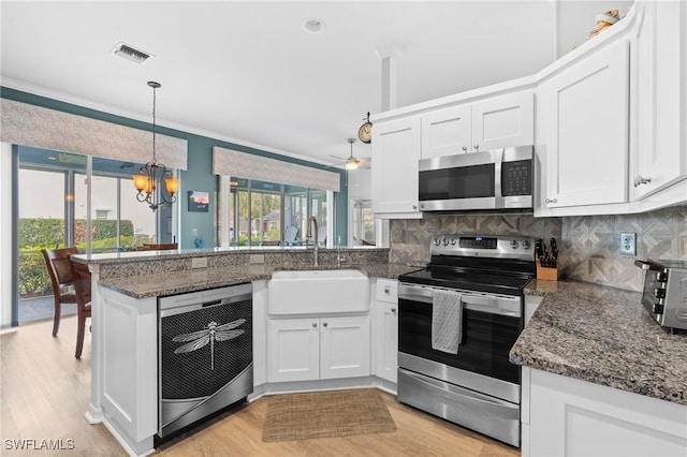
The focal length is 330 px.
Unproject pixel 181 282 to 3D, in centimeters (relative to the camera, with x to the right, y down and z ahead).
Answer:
(-98, 33, 204)

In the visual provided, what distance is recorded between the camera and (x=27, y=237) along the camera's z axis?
14.0 feet

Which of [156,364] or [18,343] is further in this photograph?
[18,343]

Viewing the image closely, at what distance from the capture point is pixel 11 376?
106 inches

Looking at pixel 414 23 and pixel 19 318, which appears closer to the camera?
pixel 414 23

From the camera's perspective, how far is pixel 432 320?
2139 millimetres

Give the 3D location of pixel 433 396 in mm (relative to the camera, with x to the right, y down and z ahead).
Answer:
(579, 1085, 2158)

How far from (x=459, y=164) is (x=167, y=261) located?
2.23m

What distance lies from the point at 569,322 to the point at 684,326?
303mm

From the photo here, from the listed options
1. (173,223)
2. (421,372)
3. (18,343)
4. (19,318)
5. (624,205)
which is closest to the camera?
(624,205)

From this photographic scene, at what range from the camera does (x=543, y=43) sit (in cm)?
296

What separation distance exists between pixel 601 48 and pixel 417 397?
222 centimetres

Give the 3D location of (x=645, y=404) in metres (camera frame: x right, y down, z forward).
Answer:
(0.70, 0.41, 0.78)

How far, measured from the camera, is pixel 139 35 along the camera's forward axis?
9.44 feet

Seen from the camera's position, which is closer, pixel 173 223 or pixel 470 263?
pixel 470 263

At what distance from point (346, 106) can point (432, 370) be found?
3637 mm

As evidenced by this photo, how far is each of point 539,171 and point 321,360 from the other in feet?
6.41

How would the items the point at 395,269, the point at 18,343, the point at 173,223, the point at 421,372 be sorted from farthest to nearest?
the point at 173,223
the point at 18,343
the point at 395,269
the point at 421,372

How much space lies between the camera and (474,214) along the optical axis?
2.57m

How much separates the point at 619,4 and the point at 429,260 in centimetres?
210

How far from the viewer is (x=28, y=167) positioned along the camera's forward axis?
4250 millimetres

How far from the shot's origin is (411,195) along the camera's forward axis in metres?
2.64

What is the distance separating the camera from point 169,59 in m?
3.28
